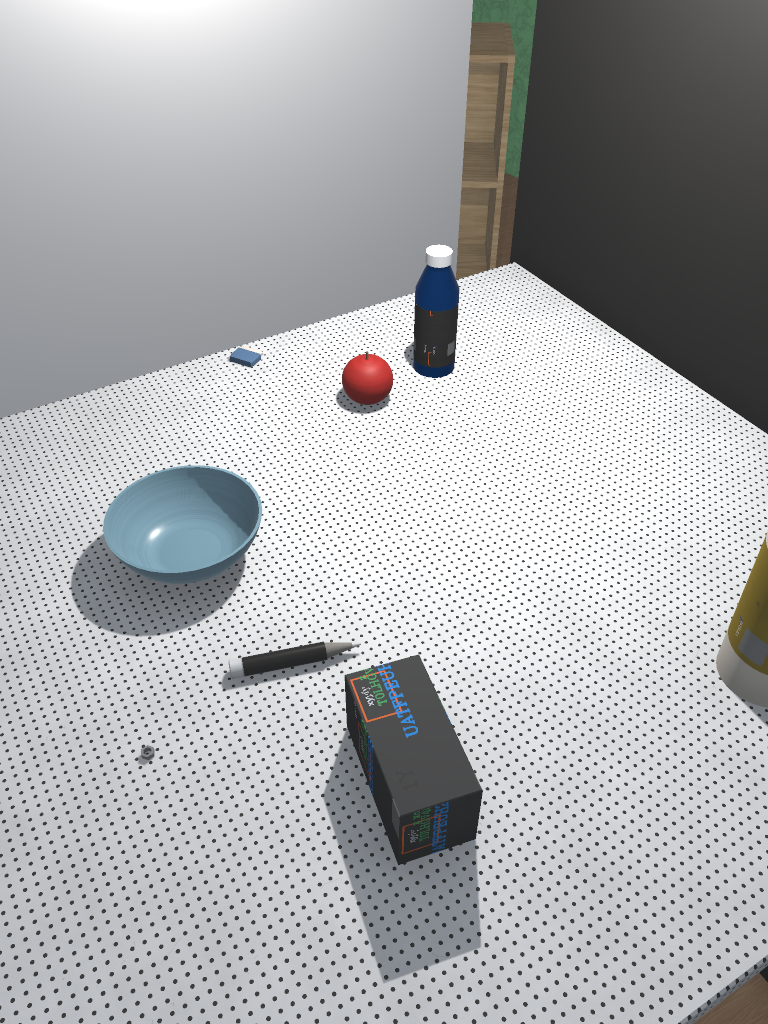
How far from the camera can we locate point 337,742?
28.63 inches

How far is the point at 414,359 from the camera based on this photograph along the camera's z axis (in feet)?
3.634

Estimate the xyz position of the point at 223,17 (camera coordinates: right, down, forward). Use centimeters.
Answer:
(-19.2, -59.1, 107.4)

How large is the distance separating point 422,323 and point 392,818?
2.014 feet

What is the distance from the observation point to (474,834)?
0.660 metres

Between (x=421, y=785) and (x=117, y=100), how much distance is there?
0.881m

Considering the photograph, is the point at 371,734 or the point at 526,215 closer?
the point at 371,734

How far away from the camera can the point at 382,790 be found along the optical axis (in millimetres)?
644

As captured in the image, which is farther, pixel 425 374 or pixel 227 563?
pixel 425 374

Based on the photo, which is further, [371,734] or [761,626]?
[761,626]

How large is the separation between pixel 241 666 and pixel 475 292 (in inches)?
27.77

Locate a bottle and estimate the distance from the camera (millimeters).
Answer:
(436, 315), 1045 millimeters

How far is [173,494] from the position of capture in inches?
35.69

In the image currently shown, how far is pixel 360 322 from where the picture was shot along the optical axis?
119.8 centimetres

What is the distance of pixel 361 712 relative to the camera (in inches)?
26.16

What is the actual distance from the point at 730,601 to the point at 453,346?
1.466 ft

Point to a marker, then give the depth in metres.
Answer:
(286,658), 0.771 metres

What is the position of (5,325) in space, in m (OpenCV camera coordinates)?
(-0.488, -0.241, 1.159)

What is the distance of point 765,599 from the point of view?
2.267ft
